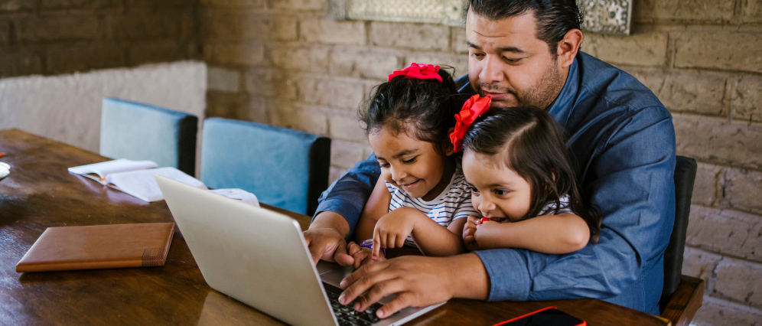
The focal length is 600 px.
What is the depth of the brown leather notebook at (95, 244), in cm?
115.3
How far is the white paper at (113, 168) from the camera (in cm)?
174.7
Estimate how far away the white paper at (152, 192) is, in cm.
161.9
